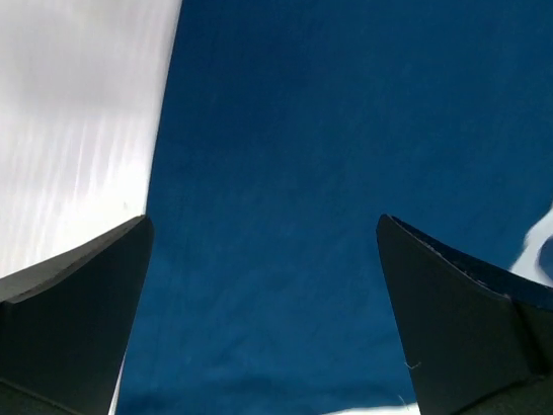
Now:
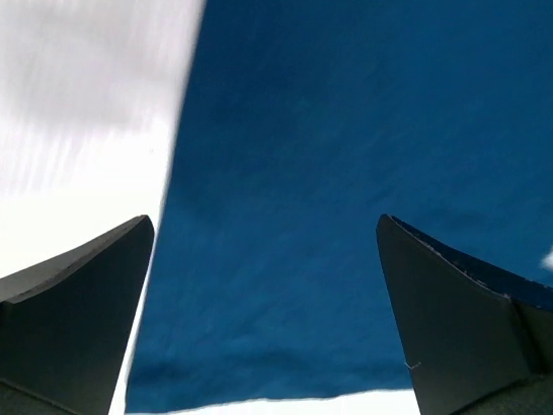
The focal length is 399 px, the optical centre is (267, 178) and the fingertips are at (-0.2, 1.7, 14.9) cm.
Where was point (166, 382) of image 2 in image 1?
[151, 412]
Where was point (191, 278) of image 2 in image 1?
[171, 314]
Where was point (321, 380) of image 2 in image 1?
[299, 402]
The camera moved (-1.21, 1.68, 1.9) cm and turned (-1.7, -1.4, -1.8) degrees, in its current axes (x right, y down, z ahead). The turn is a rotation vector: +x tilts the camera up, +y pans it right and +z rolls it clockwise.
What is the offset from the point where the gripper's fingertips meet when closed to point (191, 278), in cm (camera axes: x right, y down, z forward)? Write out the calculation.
Same point in image 1: (171, 314)
Lens distortion: small
With the camera's turn undone = (171, 314) rotated by (1.7, 1.4, 1.8) degrees = (178, 297)
Shift in y = 297 − 278 = 19 px
Pixels from centre = 297 − 178 = 119 px
Depth = (focal length × move down − pixels from centre × move ahead) / shift = (399 × 1.68 − 119 × 1.9) / 19 = (670.32 − 226.1) / 19 = 444.22 / 19 = 23.4 cm
Right of the camera = (x − centre x) × depth / focal length = (191 − 267) × 23.4 / 399 = -4.5 cm
Down from the camera = (y − centre y) × depth / focal length = (278 − 178) × 23.4 / 399 = 5.9 cm
From the fingertips = (right, down, depth) − fingertips = (-4.5, 5.9, 23.4) − (-0.2, 1.7, 14.9) = (-4.3, 4.2, 8.5) cm
Would closing now pinch that exact spot? no
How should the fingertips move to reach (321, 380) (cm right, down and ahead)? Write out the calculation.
Same point in image 1: (299, 402)
Lens distortion: small
With the camera's turn undone = (299, 402) rotated by (1.7, 1.4, 1.8) degrees = (301, 388)
Shift in x = 301 − 321 = -20 px
Pixels from centre = 301 − 267 = 34 px
Depth = (focal length × move right − pixels from centre × move ahead) / shift = (399 × (-1.21) − 34 × 1.9) / (-20) = (-482.79 − 64.6) / (-20) = -547.39 / (-20) = 27.4 cm
Right of the camera = (x − centre x) × depth / focal length = (321 − 267) × 27.4 / 399 = 3.7 cm
Down from the camera = (y − centre y) × depth / focal length = (380 − 178) × 27.4 / 399 = 13.9 cm
From the fingertips = (right, down, depth) − fingertips = (3.7, 13.9, 27.4) − (-0.2, 1.7, 14.9) = (3.9, 12.2, 12.5) cm
Would closing now pinch that exact spot? no
